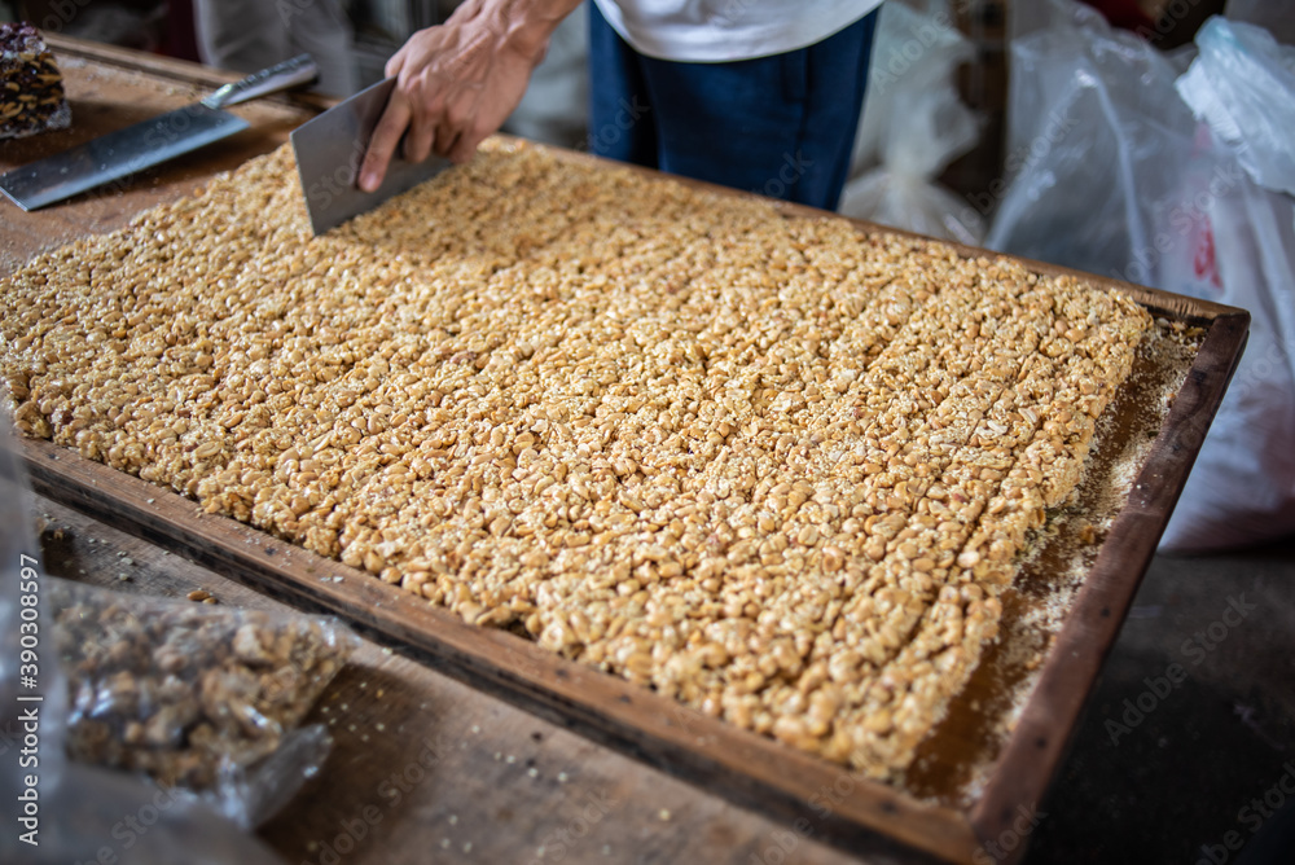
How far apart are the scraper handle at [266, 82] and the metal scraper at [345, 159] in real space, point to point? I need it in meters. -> roughly 0.239m
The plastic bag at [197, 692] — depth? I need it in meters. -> roughly 0.616m
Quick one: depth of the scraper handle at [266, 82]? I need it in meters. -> roughly 1.137m
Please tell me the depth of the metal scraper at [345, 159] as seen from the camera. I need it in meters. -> roughly 0.972m
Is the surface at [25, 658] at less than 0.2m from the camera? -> no
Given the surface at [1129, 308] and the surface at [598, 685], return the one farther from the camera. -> the surface at [1129, 308]
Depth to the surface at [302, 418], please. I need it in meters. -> roughly 0.791m
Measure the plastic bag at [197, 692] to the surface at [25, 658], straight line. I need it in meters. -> roughly 0.087m
